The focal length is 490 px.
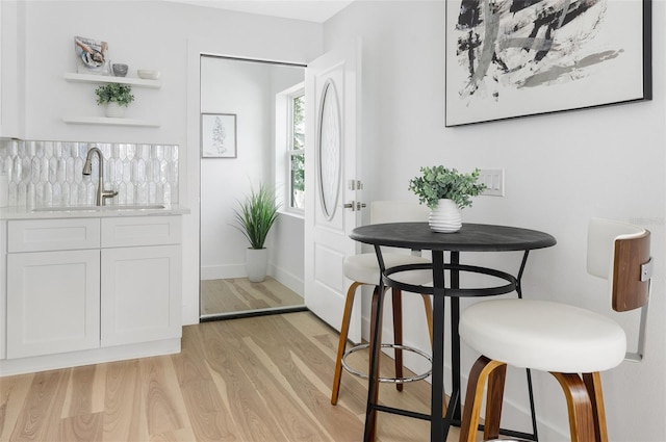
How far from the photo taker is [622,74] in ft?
5.36

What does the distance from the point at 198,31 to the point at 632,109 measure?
3049mm

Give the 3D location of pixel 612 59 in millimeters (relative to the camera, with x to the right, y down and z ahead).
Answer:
(942, -544, 1666)

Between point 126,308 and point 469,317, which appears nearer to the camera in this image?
point 469,317

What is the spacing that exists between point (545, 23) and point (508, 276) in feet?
3.24

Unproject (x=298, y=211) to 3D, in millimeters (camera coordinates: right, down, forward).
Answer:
(-355, -95, 5031)

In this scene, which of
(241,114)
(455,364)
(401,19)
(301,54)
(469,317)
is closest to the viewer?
(469,317)

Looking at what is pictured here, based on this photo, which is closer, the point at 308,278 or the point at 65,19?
the point at 65,19

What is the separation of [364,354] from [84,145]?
94.0 inches

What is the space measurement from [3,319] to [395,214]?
224cm

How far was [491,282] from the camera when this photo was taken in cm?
230

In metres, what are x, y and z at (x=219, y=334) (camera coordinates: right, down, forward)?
(-0.82, 0.81, 3.55)

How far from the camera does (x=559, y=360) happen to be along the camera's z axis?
4.05 ft

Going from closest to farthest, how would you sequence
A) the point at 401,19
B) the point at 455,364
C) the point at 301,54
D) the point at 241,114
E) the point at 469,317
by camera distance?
1. the point at 469,317
2. the point at 455,364
3. the point at 401,19
4. the point at 301,54
5. the point at 241,114

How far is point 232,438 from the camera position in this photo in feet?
7.00

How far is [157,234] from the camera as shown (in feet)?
10.1

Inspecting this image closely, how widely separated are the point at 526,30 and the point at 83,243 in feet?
8.43

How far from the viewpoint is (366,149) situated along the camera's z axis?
3.38 metres

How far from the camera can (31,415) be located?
2.33 meters

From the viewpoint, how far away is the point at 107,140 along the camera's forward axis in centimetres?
349

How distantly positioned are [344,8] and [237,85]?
2022 millimetres

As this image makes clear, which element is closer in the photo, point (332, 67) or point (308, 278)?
point (332, 67)

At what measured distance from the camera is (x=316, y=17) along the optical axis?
3916 millimetres
